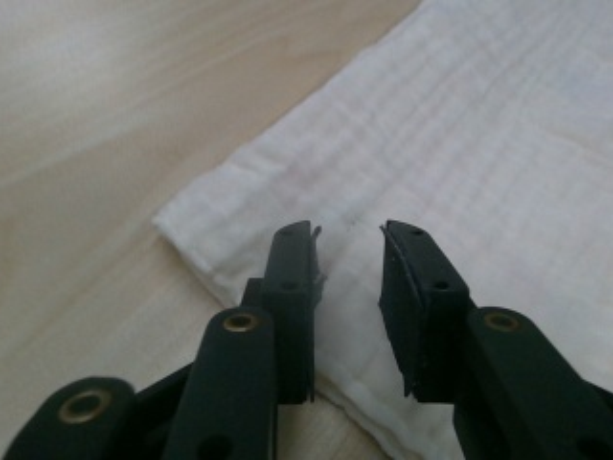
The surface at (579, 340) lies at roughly 10.3 cm from the camera.
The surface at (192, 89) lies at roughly 15.5 cm from the camera.
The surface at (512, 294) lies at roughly 11.1 cm from the camera.
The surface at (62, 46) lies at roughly 15.8 cm from the camera.
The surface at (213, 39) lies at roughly 17.0 cm from the camera.
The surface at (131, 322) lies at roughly 11.1 cm from the camera.
